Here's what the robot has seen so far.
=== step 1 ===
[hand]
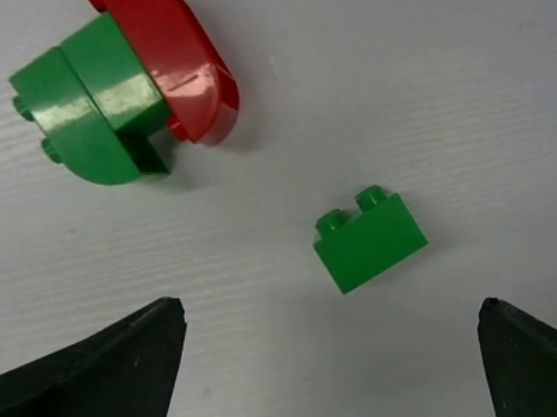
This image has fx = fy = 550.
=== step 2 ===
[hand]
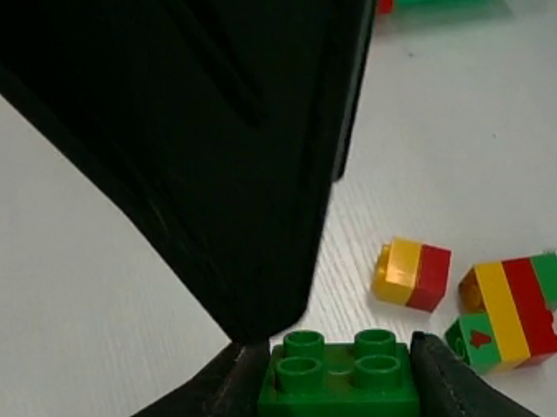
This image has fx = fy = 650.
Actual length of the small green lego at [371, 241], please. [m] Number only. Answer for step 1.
0.031

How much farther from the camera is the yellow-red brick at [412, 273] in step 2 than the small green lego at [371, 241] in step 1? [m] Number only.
0.225

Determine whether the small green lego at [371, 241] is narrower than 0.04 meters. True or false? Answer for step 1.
true

